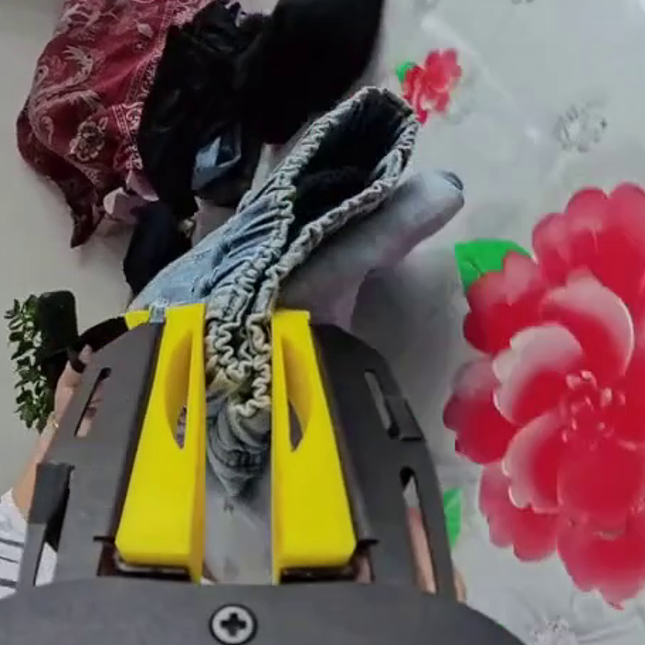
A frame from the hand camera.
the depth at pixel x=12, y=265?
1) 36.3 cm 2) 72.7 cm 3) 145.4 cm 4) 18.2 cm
3) 145.4 cm
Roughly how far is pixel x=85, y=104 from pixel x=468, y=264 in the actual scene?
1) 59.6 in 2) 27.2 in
1) 59.6 in
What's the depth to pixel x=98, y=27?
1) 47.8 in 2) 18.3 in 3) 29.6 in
1) 47.8 in
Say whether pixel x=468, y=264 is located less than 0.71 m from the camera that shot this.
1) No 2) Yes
2) Yes
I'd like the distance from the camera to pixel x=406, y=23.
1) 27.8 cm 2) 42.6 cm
2) 42.6 cm
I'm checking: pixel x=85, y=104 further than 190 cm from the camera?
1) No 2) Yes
1) No
